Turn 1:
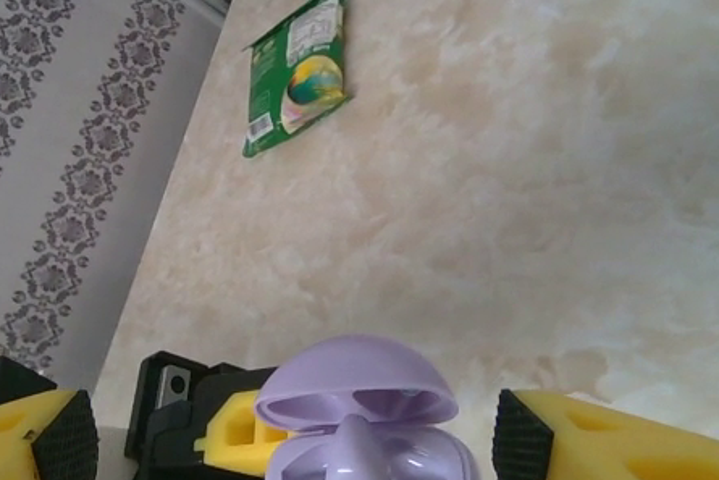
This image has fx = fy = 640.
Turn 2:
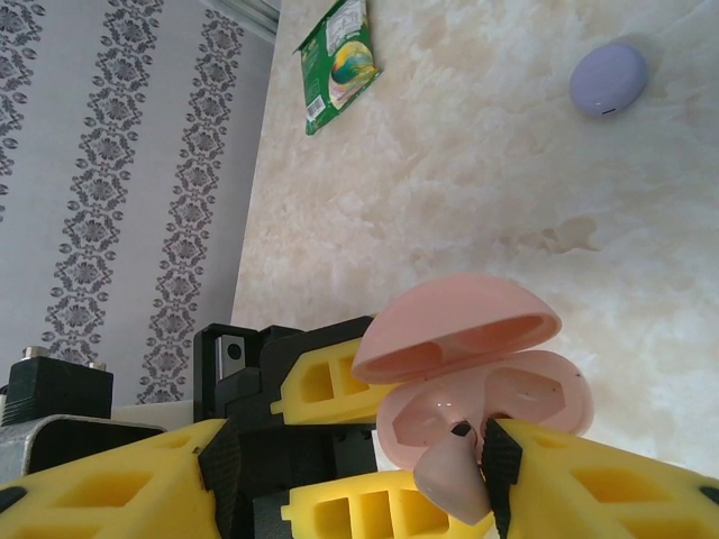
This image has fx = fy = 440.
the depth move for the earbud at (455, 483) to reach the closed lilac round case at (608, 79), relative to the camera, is farther
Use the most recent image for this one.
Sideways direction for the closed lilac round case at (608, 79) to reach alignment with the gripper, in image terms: left.
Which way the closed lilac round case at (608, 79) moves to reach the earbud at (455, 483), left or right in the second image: left.
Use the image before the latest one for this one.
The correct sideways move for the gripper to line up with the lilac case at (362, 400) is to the right.
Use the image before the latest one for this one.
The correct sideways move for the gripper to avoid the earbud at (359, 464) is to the left.
